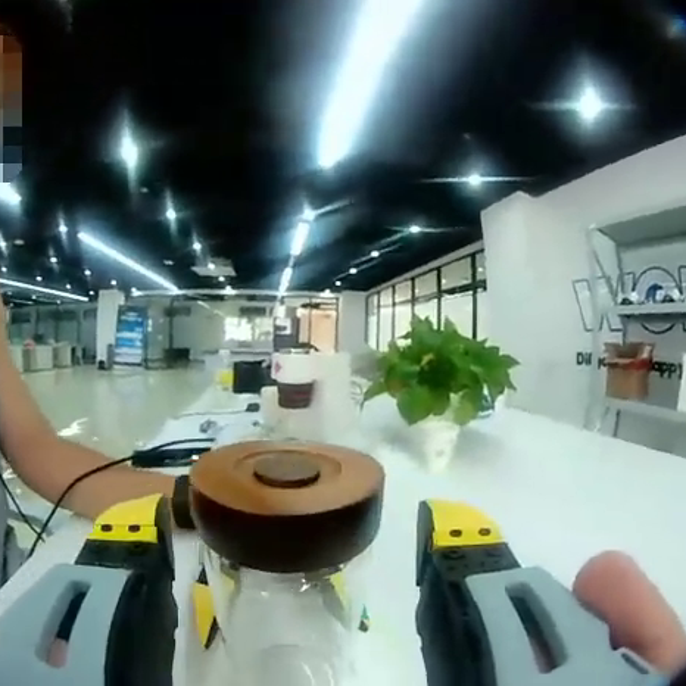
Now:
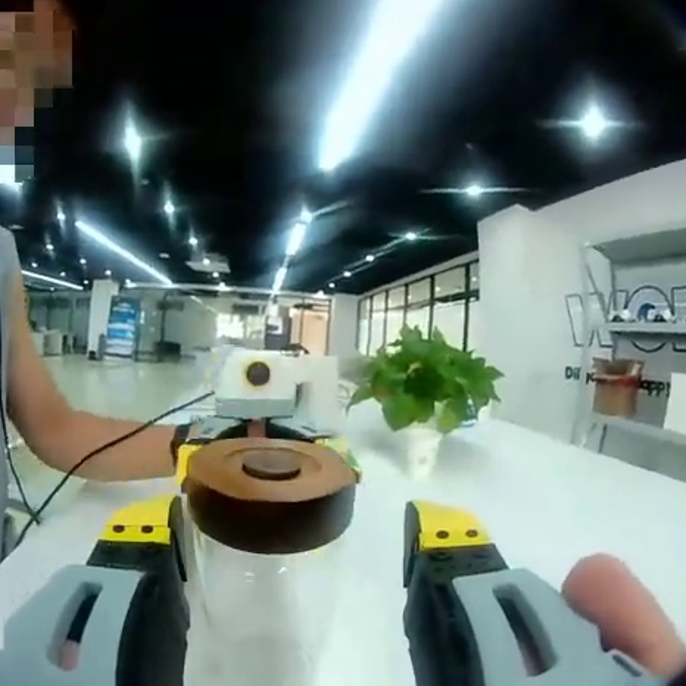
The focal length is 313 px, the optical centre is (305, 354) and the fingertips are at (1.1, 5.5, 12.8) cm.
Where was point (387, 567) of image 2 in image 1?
[398, 564]
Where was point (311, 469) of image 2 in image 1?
[330, 473]
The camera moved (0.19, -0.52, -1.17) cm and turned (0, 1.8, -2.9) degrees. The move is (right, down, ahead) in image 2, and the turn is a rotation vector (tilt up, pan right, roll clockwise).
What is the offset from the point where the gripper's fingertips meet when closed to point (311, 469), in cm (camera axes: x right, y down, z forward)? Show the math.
Match in image 1: (330, 473)
Lens distortion: small
With the camera's turn undone = (330, 473) rotated by (0, -1.8, 2.9) degrees = (314, 474)
Shift in y = 474 - 469 = 5 px, too small to triangulate
Depth ~ 12.0 cm
Right of the camera ~ 0.2 cm
Down from the camera ~ 4.6 cm
Offset = (right, down, depth) - fingertips = (0.2, 4.6, 12.0) - (1.1, 5.5, 12.8) = (-0.9, -0.9, -0.8) cm
Is that point where the fingertips would close? yes
